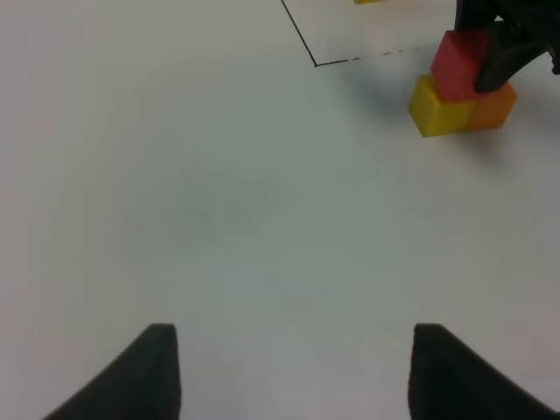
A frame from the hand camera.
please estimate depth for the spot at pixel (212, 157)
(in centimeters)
45.1 centimeters.
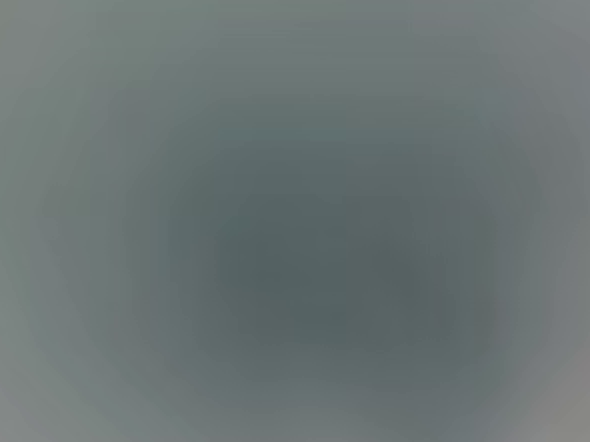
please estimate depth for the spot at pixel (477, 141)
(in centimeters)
40.6 centimeters.
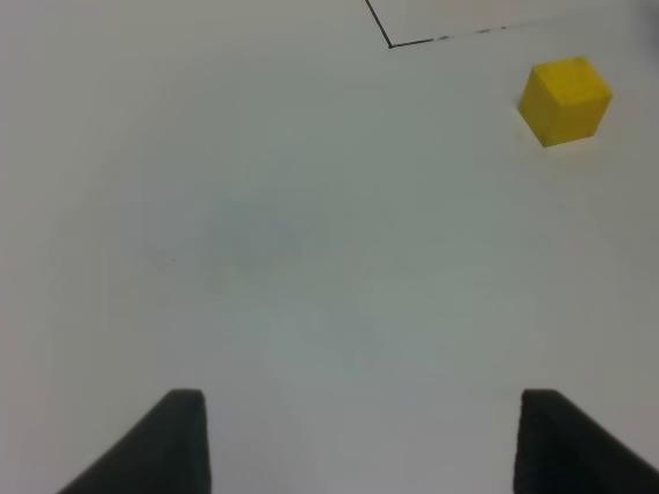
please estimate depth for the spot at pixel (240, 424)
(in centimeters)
34.5 centimeters.
